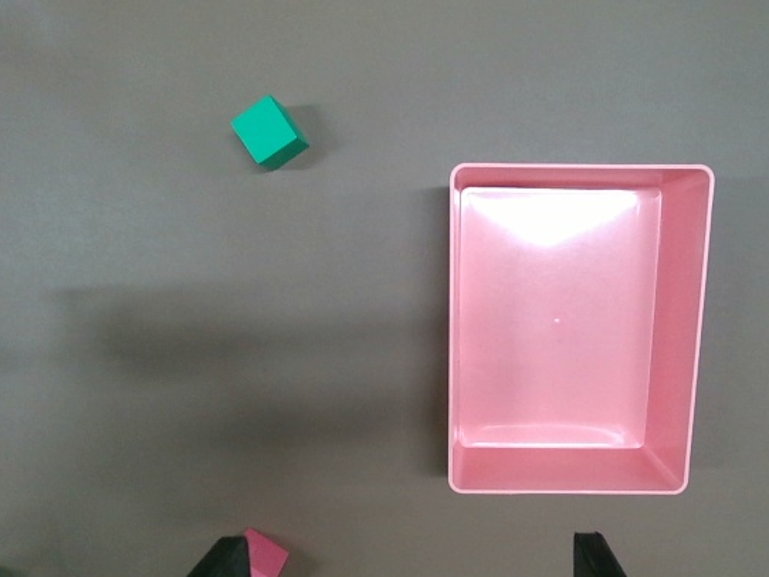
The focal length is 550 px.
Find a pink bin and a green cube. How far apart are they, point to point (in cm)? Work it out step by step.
Pink bin: at (579, 261), depth: about 60.9 cm
Green cube: at (267, 131), depth: about 53.9 cm
Gap across the image: about 34.5 cm
Depth gap = 60.9 - 53.9 = 7.0 cm
Distance = sqrt(gap across the image^2 + depth gap^2) = sqrt(34.5^2 + 7.0^2) = 35.2 cm
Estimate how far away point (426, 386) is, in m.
0.639
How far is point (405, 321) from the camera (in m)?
0.625
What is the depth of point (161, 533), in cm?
68.0
